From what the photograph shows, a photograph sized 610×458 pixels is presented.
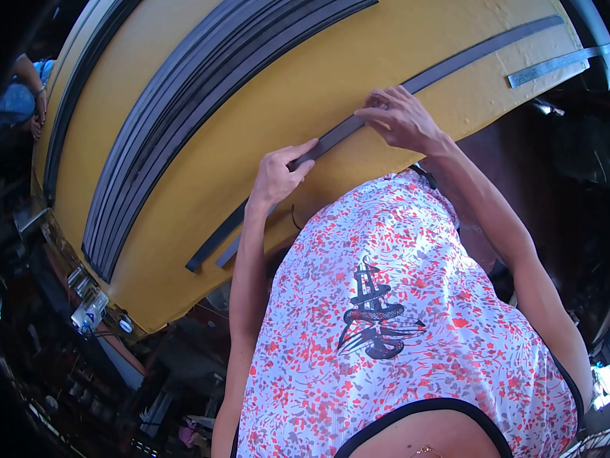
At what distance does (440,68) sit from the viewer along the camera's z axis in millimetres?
303

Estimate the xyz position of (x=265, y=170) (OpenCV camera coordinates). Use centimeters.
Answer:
(-6.7, -9.6, 37.6)

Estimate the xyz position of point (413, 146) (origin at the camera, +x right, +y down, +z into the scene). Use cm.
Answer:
(17.0, -13.3, 32.8)

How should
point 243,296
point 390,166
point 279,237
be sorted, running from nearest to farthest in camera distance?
point 243,296 < point 390,166 < point 279,237

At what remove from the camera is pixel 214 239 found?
55.3cm

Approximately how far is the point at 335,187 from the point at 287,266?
7.89 inches

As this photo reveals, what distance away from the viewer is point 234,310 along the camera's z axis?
1.225 feet

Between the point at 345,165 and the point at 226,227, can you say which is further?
the point at 226,227

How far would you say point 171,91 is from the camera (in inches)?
13.74

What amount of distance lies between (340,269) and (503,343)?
7.62 inches

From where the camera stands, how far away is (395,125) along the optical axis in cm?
31.1

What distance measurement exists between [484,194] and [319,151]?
0.297 meters

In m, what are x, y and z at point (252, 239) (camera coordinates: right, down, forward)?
(-0.087, 0.016, 0.382)

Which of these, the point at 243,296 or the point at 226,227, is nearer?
the point at 243,296

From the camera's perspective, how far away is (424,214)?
29.5cm

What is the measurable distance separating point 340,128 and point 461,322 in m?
0.363

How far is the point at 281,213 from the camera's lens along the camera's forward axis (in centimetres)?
49.0

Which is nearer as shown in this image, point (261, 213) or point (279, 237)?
point (261, 213)

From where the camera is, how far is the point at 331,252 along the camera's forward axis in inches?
11.54

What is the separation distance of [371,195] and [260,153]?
0.789 ft

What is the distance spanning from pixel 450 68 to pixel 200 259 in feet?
2.378

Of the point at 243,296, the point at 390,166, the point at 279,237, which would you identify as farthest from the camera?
the point at 279,237

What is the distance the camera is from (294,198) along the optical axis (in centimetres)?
47.1
